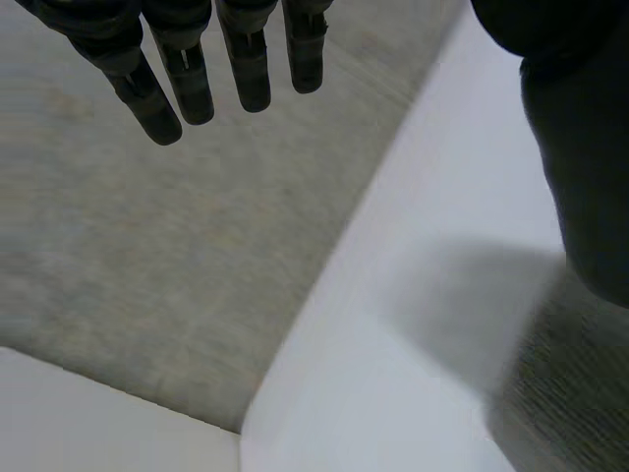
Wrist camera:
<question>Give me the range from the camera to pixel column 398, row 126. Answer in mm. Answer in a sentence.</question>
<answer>Measured from the camera, pixel column 398, row 126 is 581 millimetres away.</answer>
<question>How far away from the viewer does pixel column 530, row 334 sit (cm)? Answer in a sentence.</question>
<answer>Pixel column 530, row 334 sits 20 centimetres from the camera.</answer>
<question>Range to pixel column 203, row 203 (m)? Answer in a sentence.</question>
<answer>Looking through the camera, pixel column 203, row 203 is about 0.54 metres away.</answer>
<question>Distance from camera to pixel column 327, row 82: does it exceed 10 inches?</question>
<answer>Yes.</answer>
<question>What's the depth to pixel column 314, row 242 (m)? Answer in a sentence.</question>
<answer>The depth of pixel column 314, row 242 is 0.58 metres.</answer>
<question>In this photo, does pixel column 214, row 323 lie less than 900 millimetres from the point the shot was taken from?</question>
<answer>Yes.</answer>
